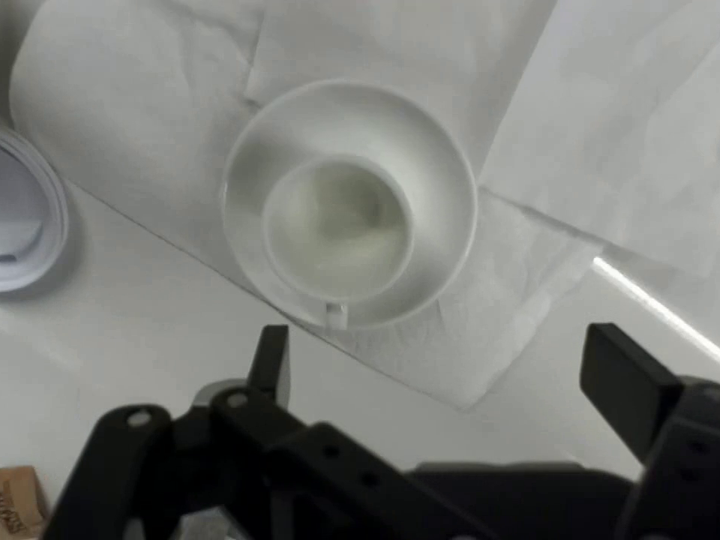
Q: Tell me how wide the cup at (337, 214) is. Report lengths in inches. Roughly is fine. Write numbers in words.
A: three inches
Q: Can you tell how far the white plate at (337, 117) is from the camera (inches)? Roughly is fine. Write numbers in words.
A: ten inches
